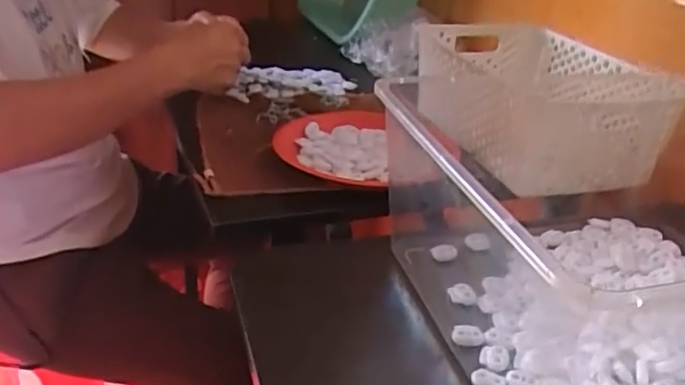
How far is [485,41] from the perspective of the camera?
2.859ft

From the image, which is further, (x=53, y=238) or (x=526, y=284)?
(x=53, y=238)

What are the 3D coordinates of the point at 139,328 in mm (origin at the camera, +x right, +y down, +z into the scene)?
(-259, 173, 814)

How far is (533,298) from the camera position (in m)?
0.468

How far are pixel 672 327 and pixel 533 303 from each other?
94 millimetres

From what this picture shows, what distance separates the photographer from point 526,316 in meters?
0.452

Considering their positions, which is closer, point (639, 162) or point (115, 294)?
point (639, 162)

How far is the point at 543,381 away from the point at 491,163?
12.78 inches

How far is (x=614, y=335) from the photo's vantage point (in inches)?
16.79

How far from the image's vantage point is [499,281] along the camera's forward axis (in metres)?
0.496

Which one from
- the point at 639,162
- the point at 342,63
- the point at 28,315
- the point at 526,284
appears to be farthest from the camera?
the point at 342,63

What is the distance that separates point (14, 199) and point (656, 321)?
2.273 feet

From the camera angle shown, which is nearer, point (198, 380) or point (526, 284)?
point (526, 284)

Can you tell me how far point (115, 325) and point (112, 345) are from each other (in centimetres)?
2.5

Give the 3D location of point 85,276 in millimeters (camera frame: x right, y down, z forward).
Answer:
(-324, 106, 809)

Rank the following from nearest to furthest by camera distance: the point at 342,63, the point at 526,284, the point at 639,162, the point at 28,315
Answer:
the point at 526,284
the point at 639,162
the point at 28,315
the point at 342,63

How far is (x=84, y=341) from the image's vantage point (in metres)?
0.798

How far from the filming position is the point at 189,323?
0.831m

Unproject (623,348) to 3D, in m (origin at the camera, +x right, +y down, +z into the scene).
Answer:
(0.192, 0.106, 0.422)

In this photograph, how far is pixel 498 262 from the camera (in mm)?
521

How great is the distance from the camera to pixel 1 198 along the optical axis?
737 mm

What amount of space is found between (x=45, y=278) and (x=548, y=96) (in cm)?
62.3

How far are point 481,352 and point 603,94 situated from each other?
309mm
